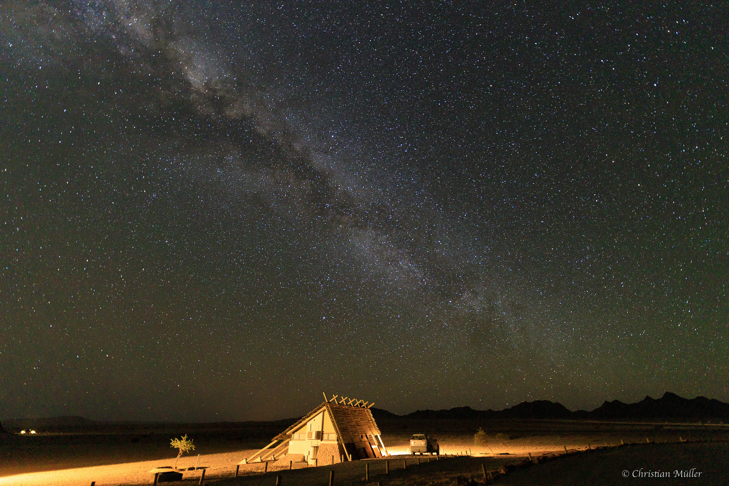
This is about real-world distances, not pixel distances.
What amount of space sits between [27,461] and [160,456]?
13774 millimetres

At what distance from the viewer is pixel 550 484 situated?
15688 mm

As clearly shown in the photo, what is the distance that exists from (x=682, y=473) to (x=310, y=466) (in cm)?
2018

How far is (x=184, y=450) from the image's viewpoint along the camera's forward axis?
5116 cm

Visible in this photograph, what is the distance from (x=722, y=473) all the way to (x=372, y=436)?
22.4 m

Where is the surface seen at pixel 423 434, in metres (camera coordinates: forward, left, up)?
(34.12, -4.83, -15.78)

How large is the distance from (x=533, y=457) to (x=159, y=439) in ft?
232

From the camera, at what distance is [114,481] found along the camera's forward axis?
25.7m

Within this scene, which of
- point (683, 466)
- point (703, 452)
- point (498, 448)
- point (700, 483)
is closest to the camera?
point (700, 483)

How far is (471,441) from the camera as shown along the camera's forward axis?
175ft

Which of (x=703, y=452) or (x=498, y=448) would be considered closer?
(x=703, y=452)

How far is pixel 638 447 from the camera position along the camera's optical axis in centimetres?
3169

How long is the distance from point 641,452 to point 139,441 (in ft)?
243

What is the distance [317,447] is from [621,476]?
1860 centimetres

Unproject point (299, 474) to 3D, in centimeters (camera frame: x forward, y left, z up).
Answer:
(2275, 359, -1266)

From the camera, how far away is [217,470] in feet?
96.4

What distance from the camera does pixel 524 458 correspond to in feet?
83.6

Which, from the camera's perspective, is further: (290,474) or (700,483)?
(290,474)

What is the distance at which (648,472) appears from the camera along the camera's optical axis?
18.5 m

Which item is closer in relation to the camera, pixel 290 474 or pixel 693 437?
pixel 290 474

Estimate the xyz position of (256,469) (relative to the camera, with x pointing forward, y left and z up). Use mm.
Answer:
(28484, 7425, -15514)

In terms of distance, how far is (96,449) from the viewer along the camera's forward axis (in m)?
56.5

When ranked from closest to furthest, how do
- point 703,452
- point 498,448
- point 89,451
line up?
point 703,452, point 498,448, point 89,451
